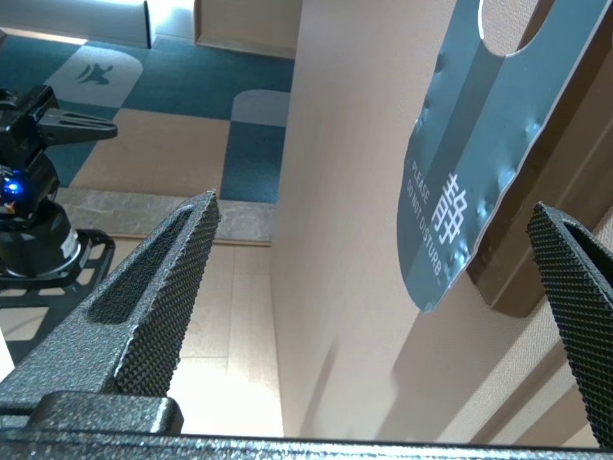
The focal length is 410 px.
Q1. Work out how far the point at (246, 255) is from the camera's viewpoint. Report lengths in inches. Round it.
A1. 54 in

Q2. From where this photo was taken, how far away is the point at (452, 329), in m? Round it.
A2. 0.25 m

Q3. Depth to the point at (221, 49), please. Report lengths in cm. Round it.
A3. 296 cm

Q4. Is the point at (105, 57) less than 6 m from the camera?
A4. yes

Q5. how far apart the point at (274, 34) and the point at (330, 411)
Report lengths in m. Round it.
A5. 3.08 m

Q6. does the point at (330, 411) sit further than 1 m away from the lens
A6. no

